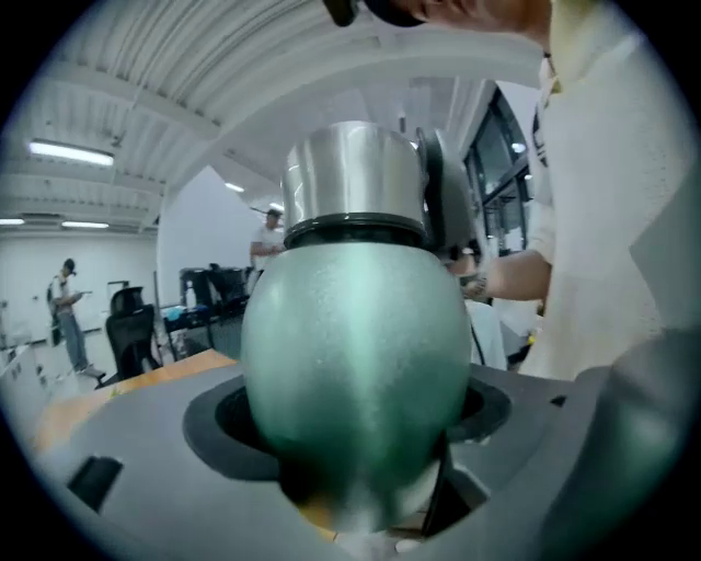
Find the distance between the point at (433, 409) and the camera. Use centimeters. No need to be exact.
10cm
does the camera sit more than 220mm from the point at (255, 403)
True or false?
false
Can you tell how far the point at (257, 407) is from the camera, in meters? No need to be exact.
0.10m
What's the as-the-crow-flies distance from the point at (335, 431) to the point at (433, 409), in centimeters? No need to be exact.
8cm
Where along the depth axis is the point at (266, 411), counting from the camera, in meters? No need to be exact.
0.10m
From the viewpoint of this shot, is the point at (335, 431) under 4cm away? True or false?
false
